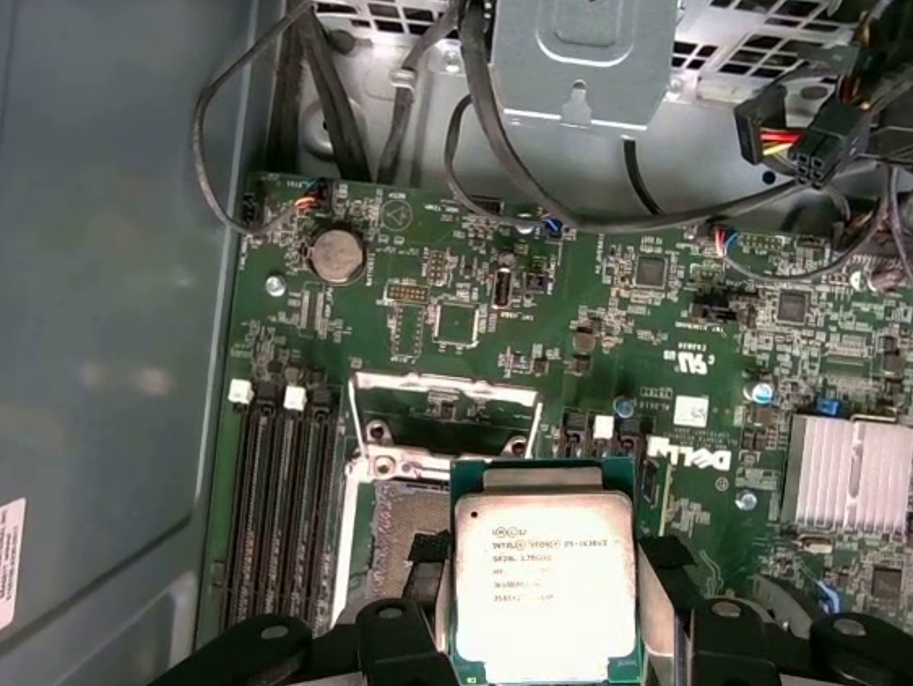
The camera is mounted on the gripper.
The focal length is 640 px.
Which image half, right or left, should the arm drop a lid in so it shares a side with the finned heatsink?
right
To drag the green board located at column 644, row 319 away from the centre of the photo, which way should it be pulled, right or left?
right
